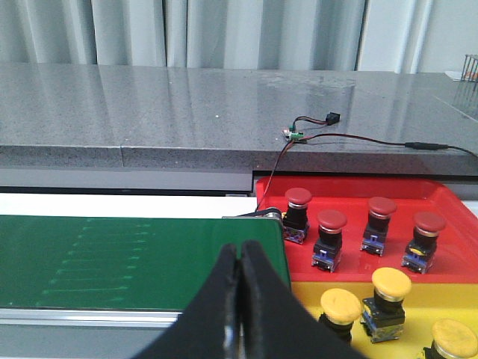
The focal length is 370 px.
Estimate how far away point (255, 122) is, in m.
0.724
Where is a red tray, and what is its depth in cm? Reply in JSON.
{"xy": [347, 194], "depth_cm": 64.9}
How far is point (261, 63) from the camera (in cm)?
117.4
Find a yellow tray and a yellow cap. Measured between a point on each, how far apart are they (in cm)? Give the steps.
Yellow tray: pixel (430, 302), depth ≈ 43.6 cm
Yellow cap: pixel (340, 306), depth ≈ 34.4 cm
Offset in the image plane ≈ 13.4 cm
Depth offset = 43.6 - 34.4 = 9.2 cm
Straight-line distance = sqrt(offset in the image plane^2 + depth offset^2) = sqrt(13.4^2 + 9.2^2) = 16.3 cm
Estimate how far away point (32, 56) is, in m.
1.181
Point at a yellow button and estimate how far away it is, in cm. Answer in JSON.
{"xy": [392, 283], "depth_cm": 36.9}
